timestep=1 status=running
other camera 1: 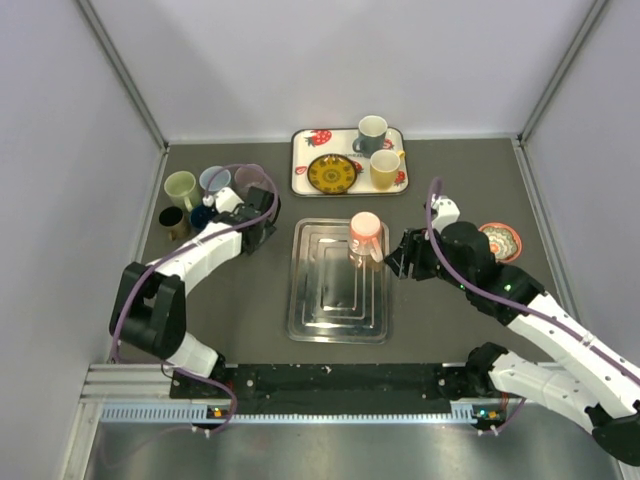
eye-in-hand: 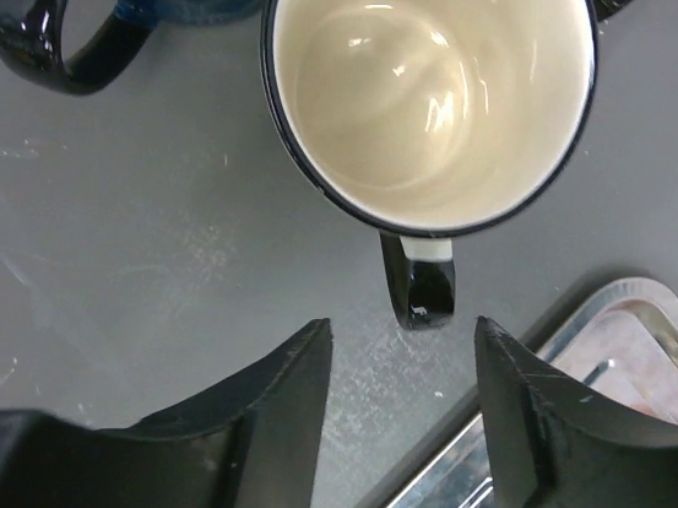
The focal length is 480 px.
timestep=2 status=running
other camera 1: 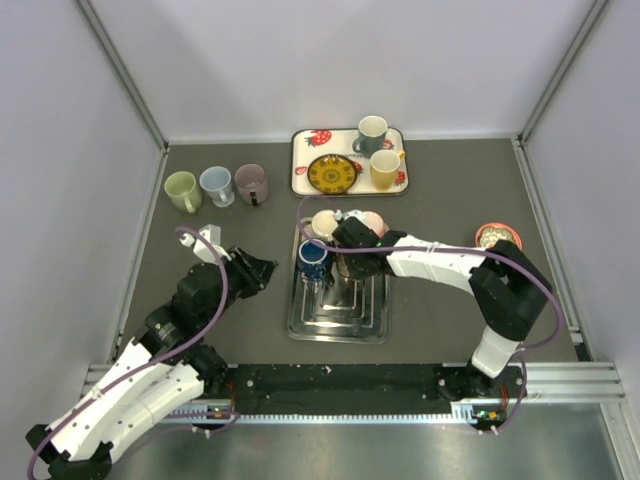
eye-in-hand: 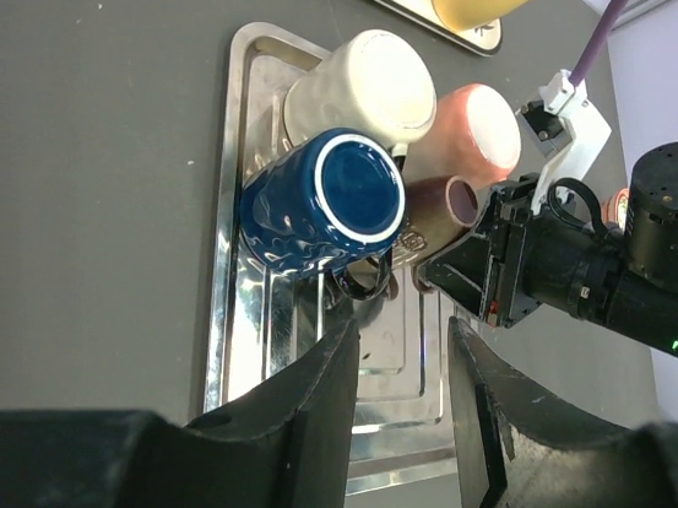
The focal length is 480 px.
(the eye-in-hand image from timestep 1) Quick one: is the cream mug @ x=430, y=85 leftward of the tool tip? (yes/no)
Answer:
no
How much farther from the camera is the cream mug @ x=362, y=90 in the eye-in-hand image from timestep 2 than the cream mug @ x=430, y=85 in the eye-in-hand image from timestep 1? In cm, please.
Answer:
11.7
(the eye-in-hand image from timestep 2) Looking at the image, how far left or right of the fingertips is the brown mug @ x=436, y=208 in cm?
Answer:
2.4 to the right
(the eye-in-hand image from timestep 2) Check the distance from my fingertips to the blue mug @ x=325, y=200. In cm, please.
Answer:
15.0
